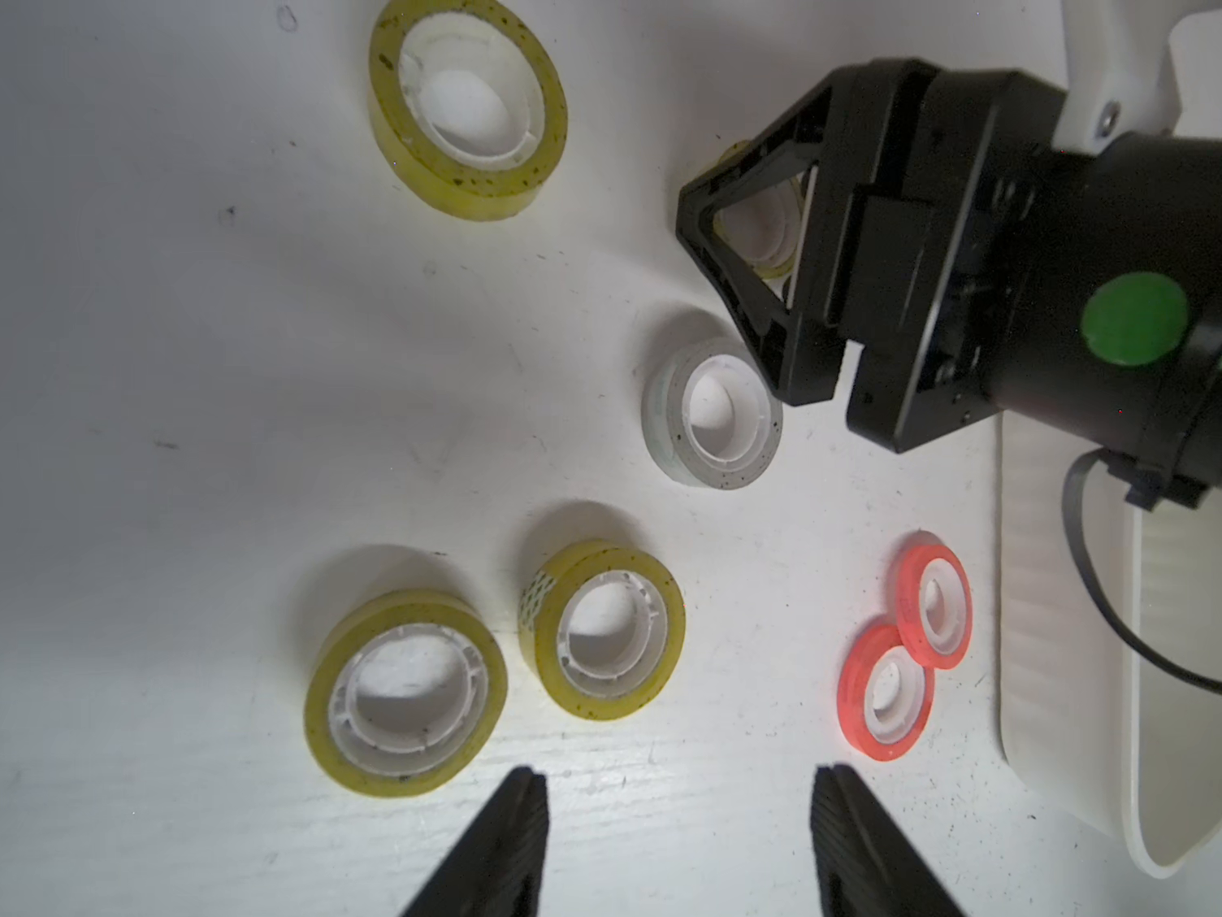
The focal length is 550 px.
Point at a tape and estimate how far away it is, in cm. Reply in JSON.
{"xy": [468, 110], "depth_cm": 15.3}
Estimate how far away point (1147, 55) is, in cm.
9.6
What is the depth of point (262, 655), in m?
0.134
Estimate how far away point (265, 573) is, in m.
0.133
